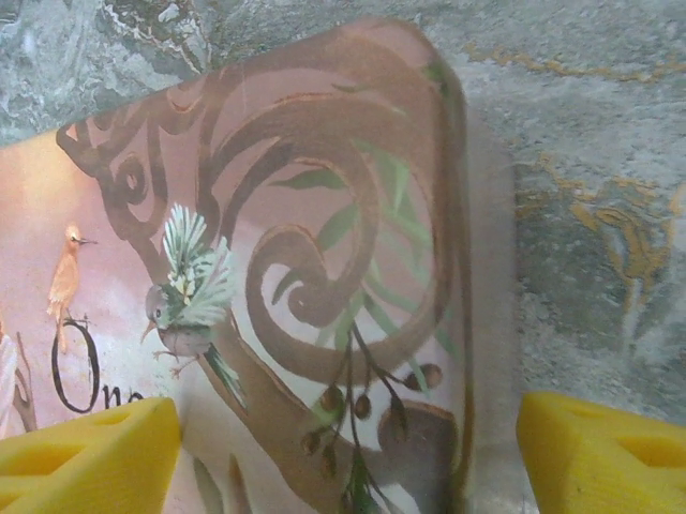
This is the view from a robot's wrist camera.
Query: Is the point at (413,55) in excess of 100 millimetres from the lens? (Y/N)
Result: N
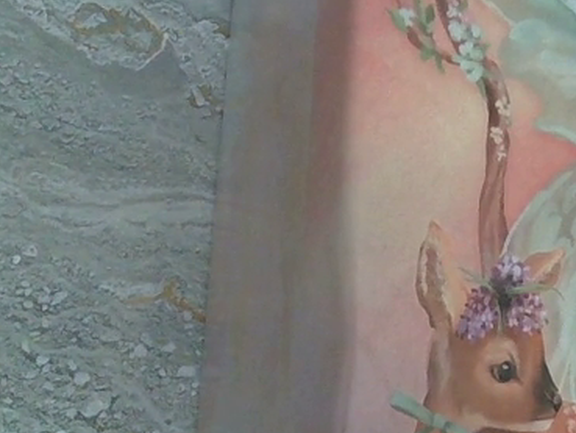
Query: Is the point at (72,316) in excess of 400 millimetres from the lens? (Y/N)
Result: N
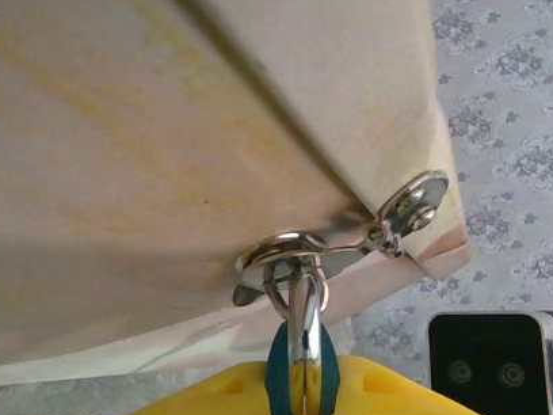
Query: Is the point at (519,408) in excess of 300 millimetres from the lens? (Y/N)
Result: N
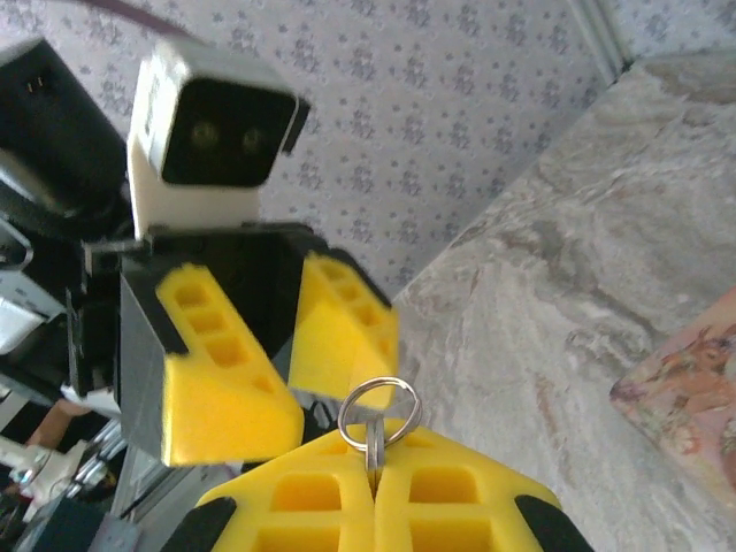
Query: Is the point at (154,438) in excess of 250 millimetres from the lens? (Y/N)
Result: N
